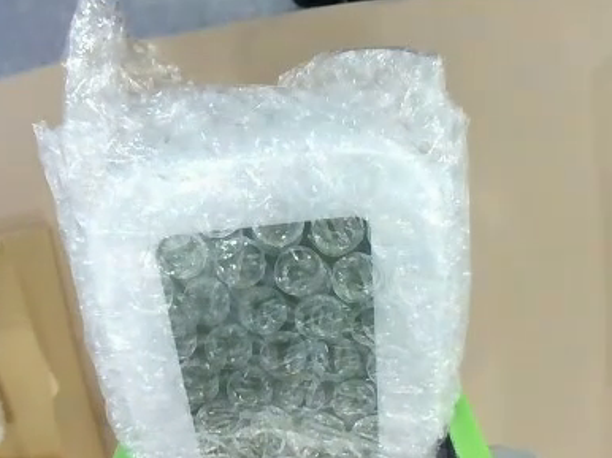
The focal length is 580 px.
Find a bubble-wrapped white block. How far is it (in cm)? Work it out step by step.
Position in the image: (244, 365)
Edge pixels: (80, 304), (466, 304)
Apparent size = 466 - 80 = 386 px
Actual size ~ 7.9 cm
Distance from the camera = focal length * actual size / apparent size = 580 * 7.9 / 386 = 11.9 cm
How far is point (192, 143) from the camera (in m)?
0.103
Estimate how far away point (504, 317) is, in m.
0.493
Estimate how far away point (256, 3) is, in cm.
128.2
